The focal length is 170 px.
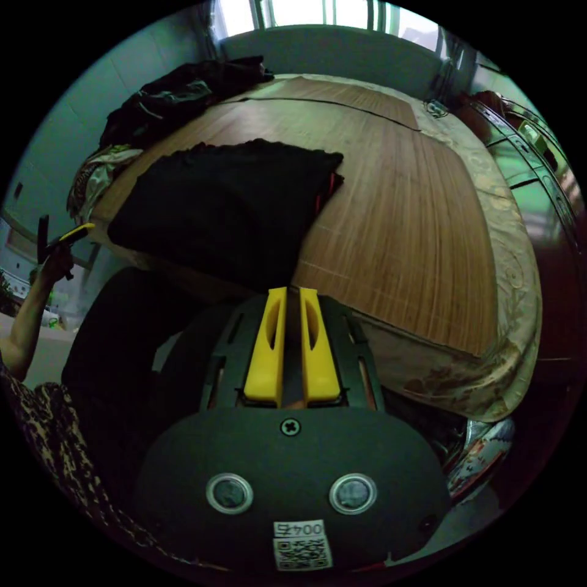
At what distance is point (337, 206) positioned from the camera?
0.240m

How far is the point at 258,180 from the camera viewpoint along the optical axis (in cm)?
24.5

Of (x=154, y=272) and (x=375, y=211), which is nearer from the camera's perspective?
(x=375, y=211)

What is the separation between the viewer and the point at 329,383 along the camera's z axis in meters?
0.063

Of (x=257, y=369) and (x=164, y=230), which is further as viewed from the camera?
(x=164, y=230)

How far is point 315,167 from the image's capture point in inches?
9.60

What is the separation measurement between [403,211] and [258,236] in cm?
24.8

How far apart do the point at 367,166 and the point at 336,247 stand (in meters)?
0.221

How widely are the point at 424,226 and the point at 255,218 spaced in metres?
0.281

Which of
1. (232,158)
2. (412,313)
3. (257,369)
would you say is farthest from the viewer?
(232,158)

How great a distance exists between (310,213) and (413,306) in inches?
7.70

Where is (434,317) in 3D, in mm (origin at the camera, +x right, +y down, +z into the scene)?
(197, 27, 192)

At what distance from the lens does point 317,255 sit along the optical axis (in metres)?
0.221

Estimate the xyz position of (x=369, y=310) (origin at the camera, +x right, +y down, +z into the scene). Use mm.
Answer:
(93, 16, 200)

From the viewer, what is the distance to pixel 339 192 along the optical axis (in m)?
0.248

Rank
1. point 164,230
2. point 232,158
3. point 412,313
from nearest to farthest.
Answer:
point 412,313 < point 164,230 < point 232,158

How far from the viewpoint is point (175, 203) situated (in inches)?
9.65

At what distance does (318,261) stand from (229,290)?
0.465ft

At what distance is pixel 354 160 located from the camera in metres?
0.270

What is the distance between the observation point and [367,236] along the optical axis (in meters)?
0.226

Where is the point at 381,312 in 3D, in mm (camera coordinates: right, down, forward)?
(109, 19, 199)

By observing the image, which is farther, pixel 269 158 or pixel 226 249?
pixel 269 158

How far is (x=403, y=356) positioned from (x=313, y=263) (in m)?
0.184
